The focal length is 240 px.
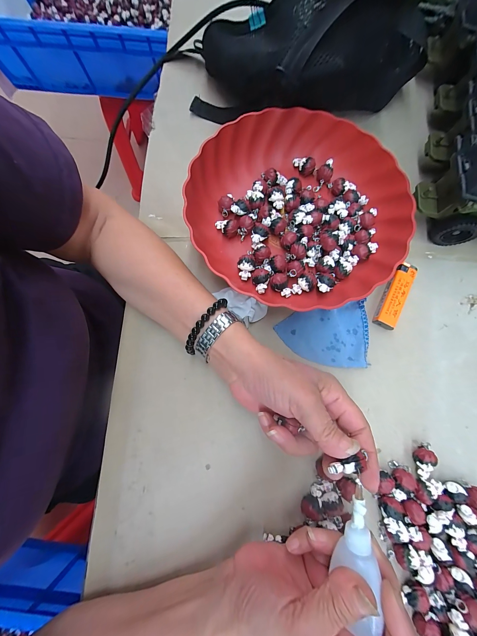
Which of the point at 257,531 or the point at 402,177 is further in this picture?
the point at 402,177

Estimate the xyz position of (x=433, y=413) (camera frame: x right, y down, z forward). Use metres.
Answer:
(0.219, 0.107, 0.268)

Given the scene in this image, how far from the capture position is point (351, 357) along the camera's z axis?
0.875ft

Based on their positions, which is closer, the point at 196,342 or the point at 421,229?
the point at 196,342

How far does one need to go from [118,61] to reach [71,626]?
95.0 cm

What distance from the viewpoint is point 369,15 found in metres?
0.249

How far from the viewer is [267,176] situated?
0.984 ft

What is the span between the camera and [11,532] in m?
0.189

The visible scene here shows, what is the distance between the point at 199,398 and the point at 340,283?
20.8 centimetres

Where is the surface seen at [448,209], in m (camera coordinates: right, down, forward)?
(0.234, -0.121, 0.265)

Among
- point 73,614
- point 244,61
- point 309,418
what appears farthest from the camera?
point 244,61

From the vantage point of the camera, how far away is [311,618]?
0.148m

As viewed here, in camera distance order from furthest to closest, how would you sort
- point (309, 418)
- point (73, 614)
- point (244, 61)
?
1. point (244, 61)
2. point (73, 614)
3. point (309, 418)

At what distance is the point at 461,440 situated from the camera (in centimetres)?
26.3

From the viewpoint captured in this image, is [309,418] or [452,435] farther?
[452,435]

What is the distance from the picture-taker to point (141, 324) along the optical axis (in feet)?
0.893

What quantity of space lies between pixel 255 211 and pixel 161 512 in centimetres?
34.6

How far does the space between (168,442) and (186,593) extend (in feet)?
0.378

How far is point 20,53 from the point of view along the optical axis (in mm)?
556

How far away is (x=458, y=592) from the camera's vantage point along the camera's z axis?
0.223 meters

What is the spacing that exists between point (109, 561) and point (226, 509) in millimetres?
127

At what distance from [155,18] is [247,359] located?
2.985 feet

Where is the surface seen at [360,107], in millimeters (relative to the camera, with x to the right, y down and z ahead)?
(171, -294, 334)
